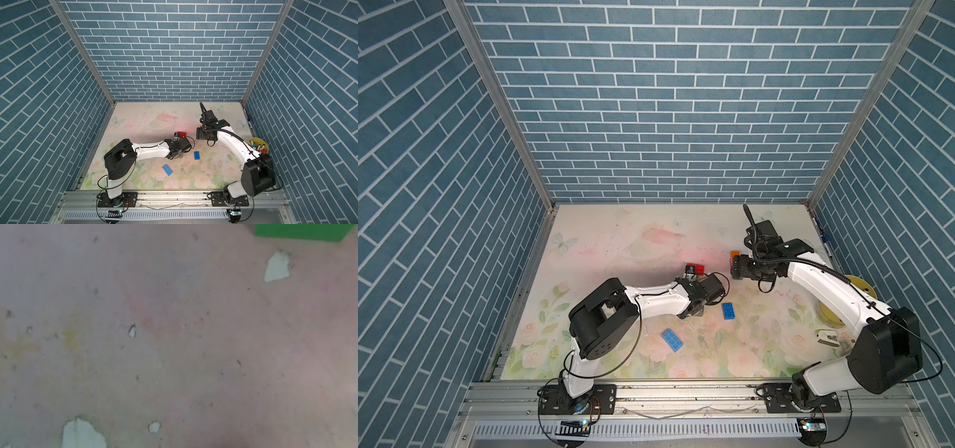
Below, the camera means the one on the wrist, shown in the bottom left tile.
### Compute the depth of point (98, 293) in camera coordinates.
11.1 centimeters.

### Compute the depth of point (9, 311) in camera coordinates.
11.9 centimeters.

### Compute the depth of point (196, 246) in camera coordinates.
10.3 centimeters.

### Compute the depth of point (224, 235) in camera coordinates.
10.1 centimeters.

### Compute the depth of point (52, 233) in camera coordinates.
11.6 centimeters.

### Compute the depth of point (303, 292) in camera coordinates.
9.4 centimeters.

